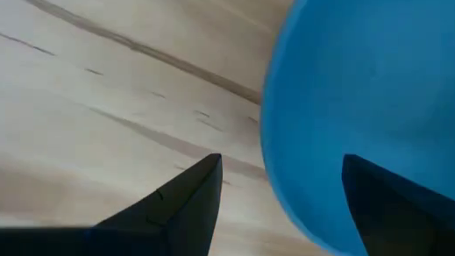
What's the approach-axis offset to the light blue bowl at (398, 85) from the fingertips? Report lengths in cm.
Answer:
7.5
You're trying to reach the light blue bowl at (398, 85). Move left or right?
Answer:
right
